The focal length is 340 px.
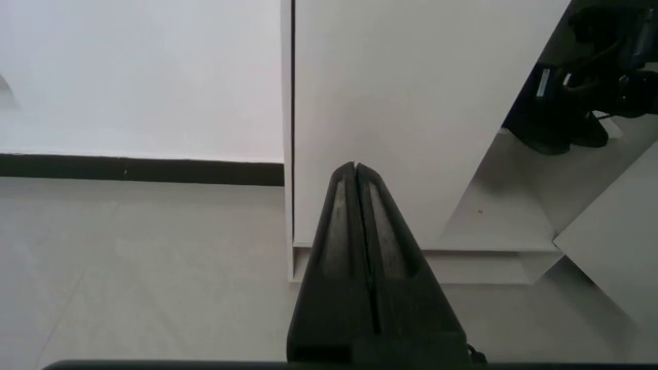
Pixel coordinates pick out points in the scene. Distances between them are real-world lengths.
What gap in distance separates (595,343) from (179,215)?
30.69 inches

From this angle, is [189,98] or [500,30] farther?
[189,98]

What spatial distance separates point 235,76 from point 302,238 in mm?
288

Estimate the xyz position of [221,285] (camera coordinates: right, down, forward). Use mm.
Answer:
(-179, 164, 562)

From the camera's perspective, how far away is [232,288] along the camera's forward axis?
1.839ft

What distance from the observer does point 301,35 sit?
28.1cm

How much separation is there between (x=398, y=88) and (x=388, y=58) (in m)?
0.033

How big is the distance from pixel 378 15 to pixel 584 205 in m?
0.416

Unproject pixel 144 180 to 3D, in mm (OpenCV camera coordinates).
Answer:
(-369, -17, 668)

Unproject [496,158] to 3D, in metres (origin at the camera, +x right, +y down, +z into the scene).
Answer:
(0.316, -0.056, 0.616)

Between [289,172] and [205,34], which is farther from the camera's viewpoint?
[205,34]

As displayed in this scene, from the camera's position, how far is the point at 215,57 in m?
0.523

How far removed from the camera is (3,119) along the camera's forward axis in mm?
578

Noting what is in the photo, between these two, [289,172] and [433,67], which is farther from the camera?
[289,172]

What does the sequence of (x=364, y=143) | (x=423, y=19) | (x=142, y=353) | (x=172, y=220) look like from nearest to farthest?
(x=423, y=19) < (x=364, y=143) < (x=142, y=353) < (x=172, y=220)

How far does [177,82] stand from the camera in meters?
0.550

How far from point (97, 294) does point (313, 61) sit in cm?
51.7

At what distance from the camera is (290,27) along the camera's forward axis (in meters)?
0.276

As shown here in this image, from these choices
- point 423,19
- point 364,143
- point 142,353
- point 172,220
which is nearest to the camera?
point 423,19

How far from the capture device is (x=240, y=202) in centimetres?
66.4

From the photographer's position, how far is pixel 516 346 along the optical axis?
54.3 centimetres

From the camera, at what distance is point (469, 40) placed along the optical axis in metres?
0.278

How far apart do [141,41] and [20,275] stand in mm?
433
